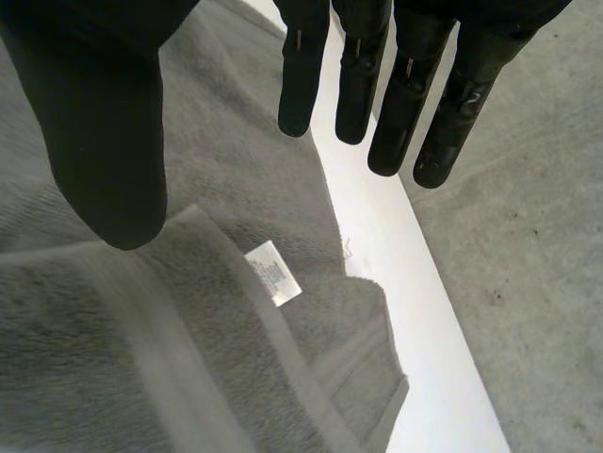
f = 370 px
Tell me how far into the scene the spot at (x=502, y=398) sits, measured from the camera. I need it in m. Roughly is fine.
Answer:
I'd estimate 0.59 m.
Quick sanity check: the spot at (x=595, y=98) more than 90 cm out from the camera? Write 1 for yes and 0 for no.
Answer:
0
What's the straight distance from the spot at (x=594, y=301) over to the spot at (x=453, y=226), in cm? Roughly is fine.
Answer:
Close to 23 cm.
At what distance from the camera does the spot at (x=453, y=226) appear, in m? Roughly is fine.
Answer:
I'd say 0.66 m.
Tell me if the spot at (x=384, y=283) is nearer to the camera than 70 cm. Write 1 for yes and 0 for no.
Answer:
1
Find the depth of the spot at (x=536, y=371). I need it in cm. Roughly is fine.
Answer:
The spot at (x=536, y=371) sits about 57 cm away.
